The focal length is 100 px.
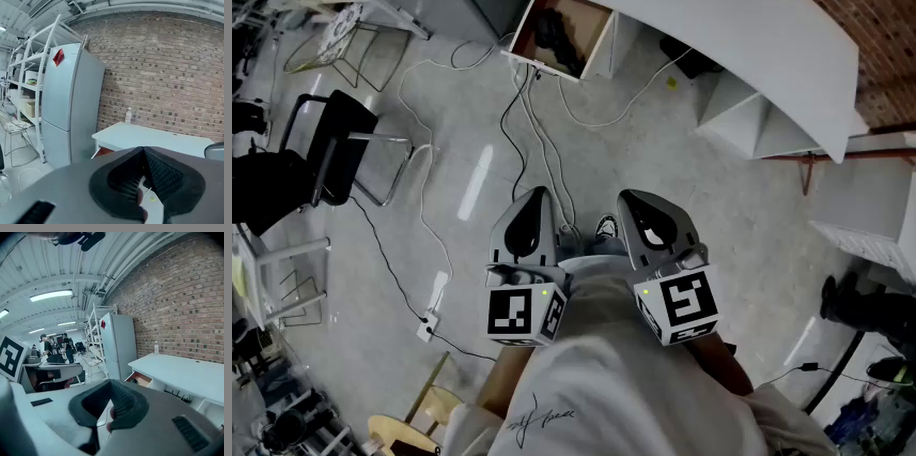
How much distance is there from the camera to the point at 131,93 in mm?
1211

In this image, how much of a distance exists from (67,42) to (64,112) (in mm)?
1280

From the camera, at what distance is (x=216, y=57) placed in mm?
615

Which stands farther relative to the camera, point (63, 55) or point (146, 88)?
point (146, 88)

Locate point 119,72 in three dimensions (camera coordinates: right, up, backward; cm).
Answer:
(8.3, 54.3, -125.6)

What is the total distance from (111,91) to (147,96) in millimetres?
499

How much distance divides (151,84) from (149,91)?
0.304ft

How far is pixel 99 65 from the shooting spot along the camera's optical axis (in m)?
1.149

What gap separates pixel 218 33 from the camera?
19.80 inches

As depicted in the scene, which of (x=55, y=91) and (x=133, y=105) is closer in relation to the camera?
(x=55, y=91)

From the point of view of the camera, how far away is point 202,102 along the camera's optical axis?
804 mm

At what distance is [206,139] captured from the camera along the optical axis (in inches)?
31.16

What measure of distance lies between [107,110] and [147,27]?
136.1cm

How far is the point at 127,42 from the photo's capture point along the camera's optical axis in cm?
115.3

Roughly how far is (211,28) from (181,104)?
1.277 meters

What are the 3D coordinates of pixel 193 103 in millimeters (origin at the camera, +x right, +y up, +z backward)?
(955, 73, -865)

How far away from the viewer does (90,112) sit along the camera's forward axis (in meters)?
1.247

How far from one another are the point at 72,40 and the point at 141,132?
1.706 metres

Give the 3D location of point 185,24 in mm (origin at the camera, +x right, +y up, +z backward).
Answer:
(938, 1236, -726)

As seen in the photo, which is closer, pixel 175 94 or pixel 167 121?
pixel 175 94

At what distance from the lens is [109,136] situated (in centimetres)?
85.3
